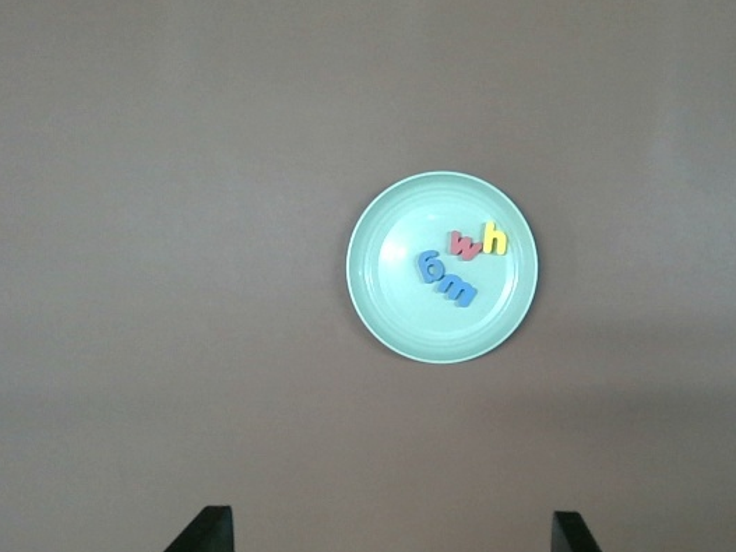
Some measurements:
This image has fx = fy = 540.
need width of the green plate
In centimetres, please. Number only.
20.1
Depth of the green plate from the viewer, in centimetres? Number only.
59.0
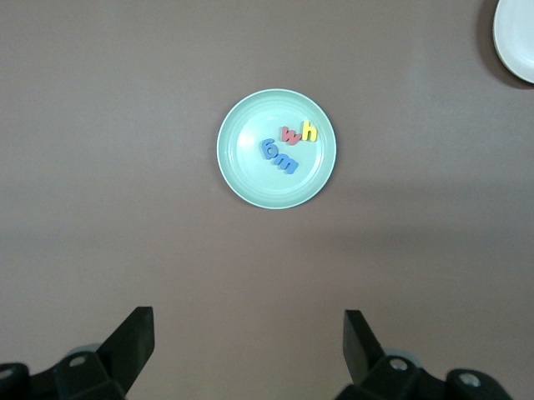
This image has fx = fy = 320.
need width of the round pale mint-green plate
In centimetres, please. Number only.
20.2
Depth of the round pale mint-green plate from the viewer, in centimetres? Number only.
56.8
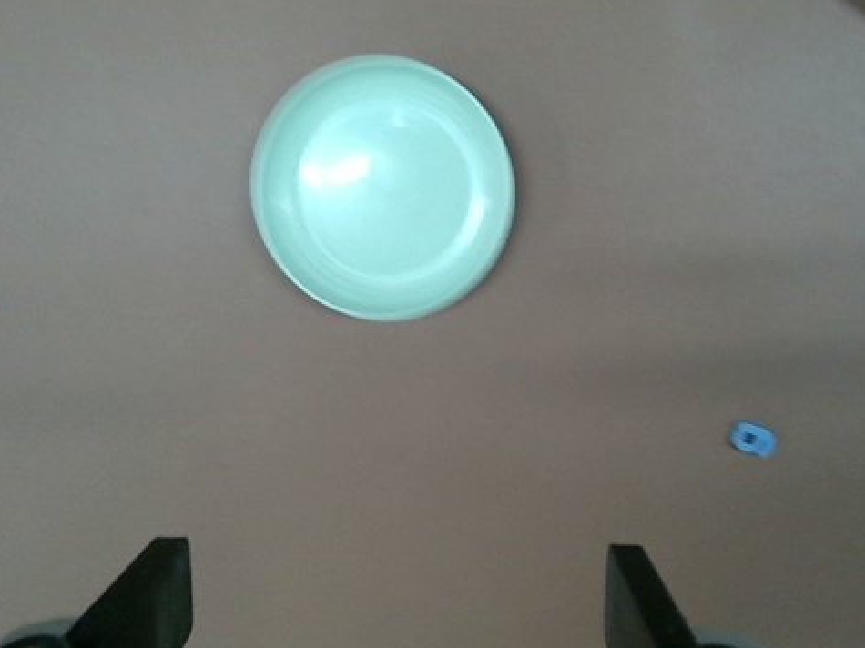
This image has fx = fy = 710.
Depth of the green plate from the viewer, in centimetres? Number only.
56.6
